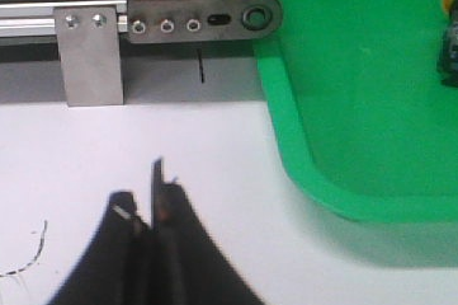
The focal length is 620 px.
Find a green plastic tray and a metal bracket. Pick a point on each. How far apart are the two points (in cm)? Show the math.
Green plastic tray: pixel (385, 144), depth ~ 32.8 cm
Metal bracket: pixel (85, 28), depth ~ 33.2 cm
Gap across the image ~ 16.8 cm
Depth gap = 33.2 - 32.8 = 0.4 cm
Straight-line distance = sqrt(gap across the image**2 + depth gap**2) = sqrt(16.8**2 + 0.4**2) = 16.8 cm
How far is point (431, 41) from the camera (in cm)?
40.2
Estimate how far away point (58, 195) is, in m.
0.31
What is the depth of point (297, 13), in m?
0.44
